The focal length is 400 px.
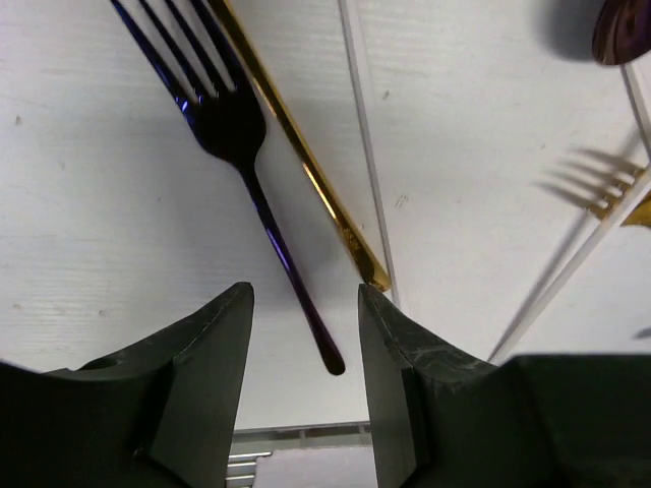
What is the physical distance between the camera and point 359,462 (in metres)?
0.35

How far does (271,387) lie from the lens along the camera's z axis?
251mm

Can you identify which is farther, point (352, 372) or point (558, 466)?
point (352, 372)

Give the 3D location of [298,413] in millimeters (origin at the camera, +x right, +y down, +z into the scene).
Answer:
(-14, 117, 280)

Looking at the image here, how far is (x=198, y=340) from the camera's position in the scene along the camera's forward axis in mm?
91

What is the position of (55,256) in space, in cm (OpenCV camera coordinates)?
(-10.5, 0.4, 15.8)

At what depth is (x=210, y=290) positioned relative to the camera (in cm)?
18.3

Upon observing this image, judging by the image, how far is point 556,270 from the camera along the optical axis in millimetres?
208

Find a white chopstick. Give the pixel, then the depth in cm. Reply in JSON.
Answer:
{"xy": [369, 153], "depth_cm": 14.6}

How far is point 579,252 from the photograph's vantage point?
20.0 cm

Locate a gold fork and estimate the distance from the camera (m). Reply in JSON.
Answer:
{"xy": [638, 212], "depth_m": 0.181}

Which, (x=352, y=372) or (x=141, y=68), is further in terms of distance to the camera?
(x=352, y=372)

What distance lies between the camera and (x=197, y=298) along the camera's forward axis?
0.19 metres

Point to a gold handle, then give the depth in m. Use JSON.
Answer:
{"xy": [305, 153], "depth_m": 0.141}

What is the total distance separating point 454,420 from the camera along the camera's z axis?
5.0cm

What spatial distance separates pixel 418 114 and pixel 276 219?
6.6 cm

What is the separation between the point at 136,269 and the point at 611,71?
0.637 ft

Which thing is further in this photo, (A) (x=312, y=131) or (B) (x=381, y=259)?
(B) (x=381, y=259)

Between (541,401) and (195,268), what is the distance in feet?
0.52

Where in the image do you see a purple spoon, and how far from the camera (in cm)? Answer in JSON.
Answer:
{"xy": [626, 31], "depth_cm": 11.4}

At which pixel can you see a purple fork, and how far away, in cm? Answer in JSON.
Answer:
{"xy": [267, 219], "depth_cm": 15.8}
